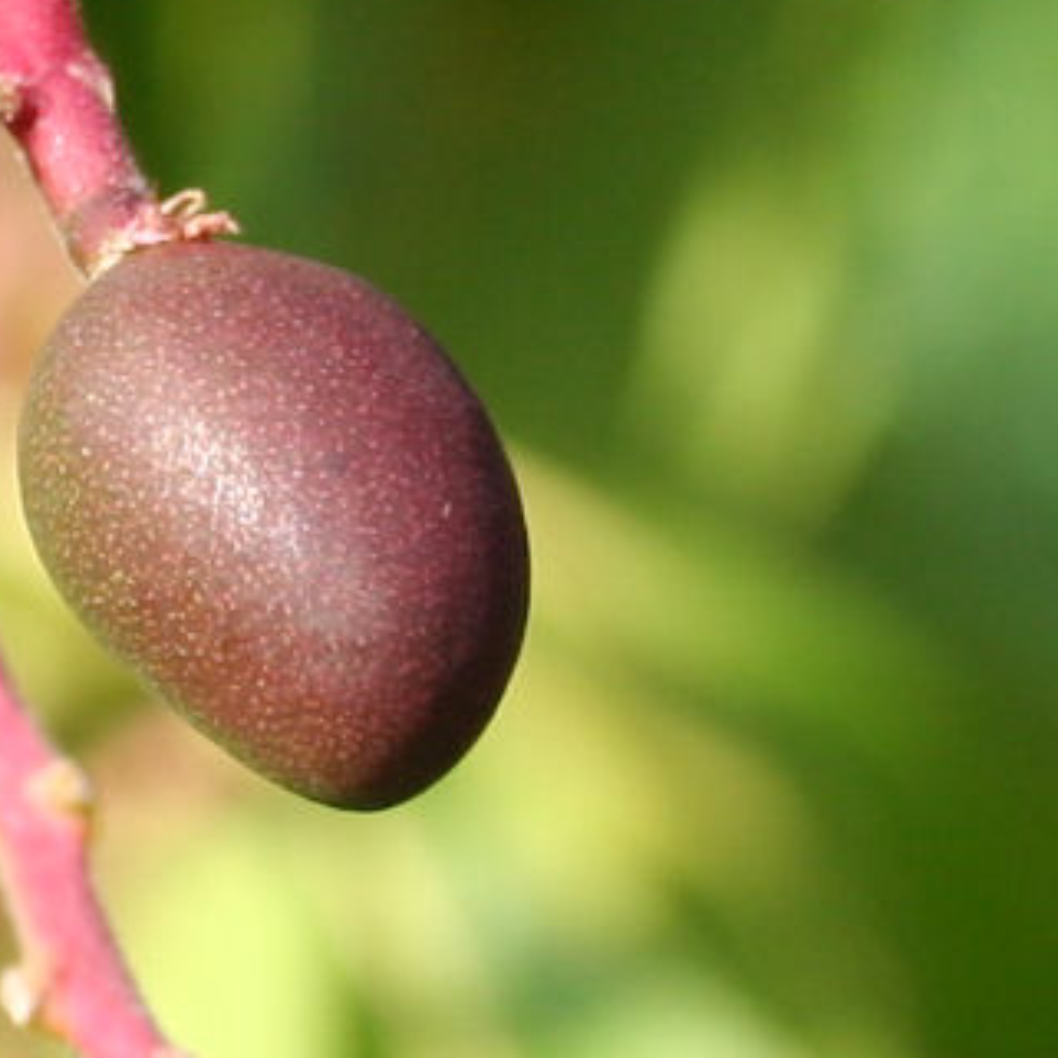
Q1. Camera-to-purple-red fruit at (278,515) range (cm)? Number only.
A1. 23.5

Q2. how far away is the point at (159,436) from the purple-red fruit at (278,515)
(Unit: cm) Number only.
A2. 0.8

Q3. Quick one: depth of the point at (331,594) (cm)? Number only.
A3. 23.5

